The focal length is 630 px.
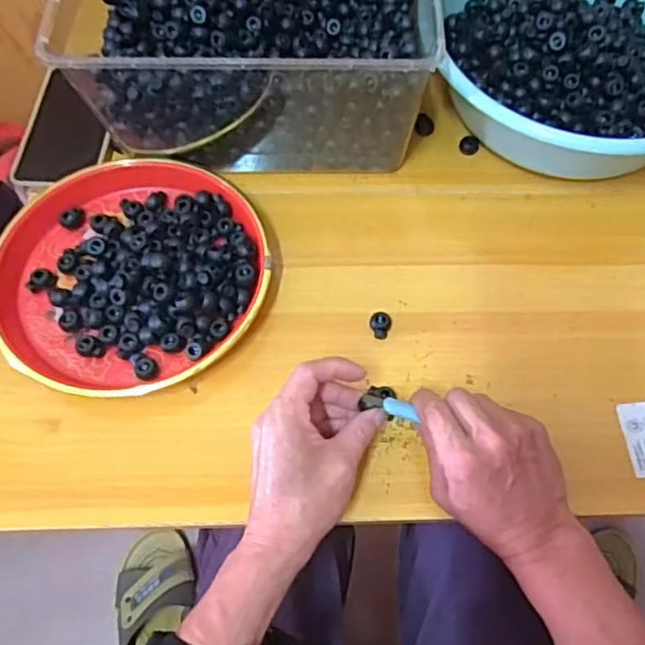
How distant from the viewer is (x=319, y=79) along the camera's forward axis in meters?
0.490

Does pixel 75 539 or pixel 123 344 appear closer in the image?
pixel 123 344

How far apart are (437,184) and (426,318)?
0.135 m

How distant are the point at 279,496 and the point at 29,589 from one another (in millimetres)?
642

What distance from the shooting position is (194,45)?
0.556 meters

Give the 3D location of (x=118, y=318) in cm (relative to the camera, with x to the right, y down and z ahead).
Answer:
(-16.0, -0.3, 51.6)

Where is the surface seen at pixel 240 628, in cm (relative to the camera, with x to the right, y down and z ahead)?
(-4.7, 18.0, 37.2)

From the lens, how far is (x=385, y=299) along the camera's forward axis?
53.0cm

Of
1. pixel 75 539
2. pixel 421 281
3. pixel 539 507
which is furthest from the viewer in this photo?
pixel 75 539

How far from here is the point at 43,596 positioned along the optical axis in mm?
871

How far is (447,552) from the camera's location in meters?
0.479

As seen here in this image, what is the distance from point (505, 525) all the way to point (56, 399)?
1.123 feet

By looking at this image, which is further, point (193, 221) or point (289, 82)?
point (193, 221)

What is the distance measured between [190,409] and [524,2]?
0.468 m

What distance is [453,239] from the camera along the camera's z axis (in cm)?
55.7

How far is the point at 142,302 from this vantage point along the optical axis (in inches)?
20.30

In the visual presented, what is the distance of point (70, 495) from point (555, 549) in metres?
0.348

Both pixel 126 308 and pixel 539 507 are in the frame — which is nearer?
pixel 539 507

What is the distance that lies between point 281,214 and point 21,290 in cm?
22.2

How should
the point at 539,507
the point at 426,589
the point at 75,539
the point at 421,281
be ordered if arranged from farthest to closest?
1. the point at 75,539
2. the point at 421,281
3. the point at 426,589
4. the point at 539,507

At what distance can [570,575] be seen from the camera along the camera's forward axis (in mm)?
385

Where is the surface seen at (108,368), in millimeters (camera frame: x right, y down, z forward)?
(-166, 36, 510)

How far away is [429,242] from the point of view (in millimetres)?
562
